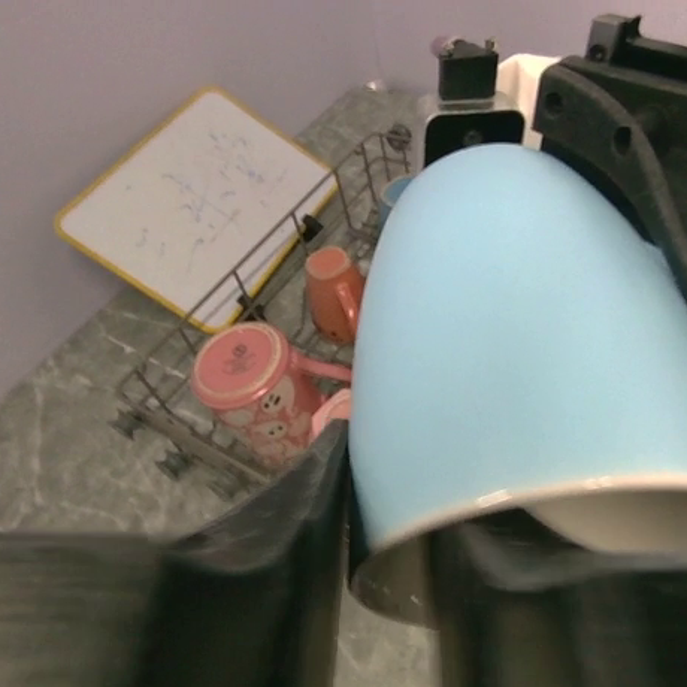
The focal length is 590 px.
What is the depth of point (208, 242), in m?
0.672
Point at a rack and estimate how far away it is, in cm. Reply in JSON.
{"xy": [175, 403], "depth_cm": 61.6}
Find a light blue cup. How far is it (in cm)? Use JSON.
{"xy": [536, 369], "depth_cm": 10.0}
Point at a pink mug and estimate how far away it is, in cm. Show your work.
Location: (251, 380)
Opposite edges: (233, 430), (289, 344)
Apparent span = sqrt((289 - 233)^2 + (430 - 344)^2) = 103 px
Real span: about 8.3 cm
Distance = focal length * real span / apparent span = 590 * 8.3 / 103 = 47.5 cm
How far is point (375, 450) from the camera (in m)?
0.109
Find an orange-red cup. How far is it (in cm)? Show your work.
Location: (335, 280)
Opposite edges: (333, 246), (339, 342)
Apparent span = sqrt((339 - 333)^2 + (342 - 246)^2) = 96 px
Real span: about 9.9 cm
Distance = focal length * real span / apparent span = 590 * 9.9 / 96 = 60.8 cm
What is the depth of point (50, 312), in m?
0.681
